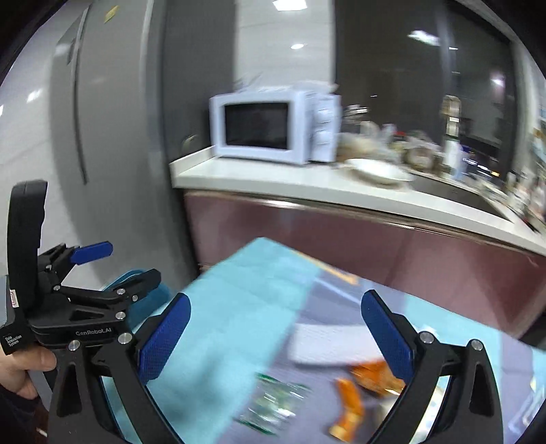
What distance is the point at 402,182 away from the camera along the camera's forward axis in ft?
2.026

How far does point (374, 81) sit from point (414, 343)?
48.80 inches

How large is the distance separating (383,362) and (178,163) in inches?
29.25

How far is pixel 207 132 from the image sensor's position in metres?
0.773

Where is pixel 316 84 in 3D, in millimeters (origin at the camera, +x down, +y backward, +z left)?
(-558, -607, -154)

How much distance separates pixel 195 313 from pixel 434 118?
4.578ft

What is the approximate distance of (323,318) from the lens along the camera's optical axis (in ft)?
0.969

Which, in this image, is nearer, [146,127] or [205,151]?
[146,127]

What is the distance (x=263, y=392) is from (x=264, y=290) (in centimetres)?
17.1

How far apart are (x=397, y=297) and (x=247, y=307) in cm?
25.9

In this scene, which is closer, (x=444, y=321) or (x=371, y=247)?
(x=444, y=321)

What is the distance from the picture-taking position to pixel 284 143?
2.083 feet

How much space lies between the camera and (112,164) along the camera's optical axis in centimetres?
41.1

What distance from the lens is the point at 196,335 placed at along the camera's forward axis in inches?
10.34

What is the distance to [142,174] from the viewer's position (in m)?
0.517

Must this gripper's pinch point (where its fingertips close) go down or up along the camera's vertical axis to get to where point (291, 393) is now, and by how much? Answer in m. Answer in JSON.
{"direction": "down", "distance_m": 0.152}

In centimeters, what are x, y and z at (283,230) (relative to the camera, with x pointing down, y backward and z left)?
(-1.9, -62.4, -2.6)

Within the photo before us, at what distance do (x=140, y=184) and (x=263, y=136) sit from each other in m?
0.432

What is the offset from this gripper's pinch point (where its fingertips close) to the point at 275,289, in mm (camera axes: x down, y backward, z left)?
(52, -213, 0)

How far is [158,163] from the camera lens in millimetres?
560

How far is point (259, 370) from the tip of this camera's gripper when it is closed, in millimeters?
165

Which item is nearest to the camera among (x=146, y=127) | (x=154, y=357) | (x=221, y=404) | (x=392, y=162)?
(x=154, y=357)

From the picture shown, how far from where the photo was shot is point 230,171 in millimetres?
626

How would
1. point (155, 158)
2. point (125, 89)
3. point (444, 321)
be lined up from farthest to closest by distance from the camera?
1. point (155, 158)
2. point (125, 89)
3. point (444, 321)

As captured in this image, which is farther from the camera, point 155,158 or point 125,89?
point 155,158

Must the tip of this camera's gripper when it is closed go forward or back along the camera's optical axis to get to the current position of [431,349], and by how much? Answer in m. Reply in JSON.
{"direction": "back", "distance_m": 0.074}

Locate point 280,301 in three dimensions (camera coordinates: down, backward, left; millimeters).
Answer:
(102, -323, -9)
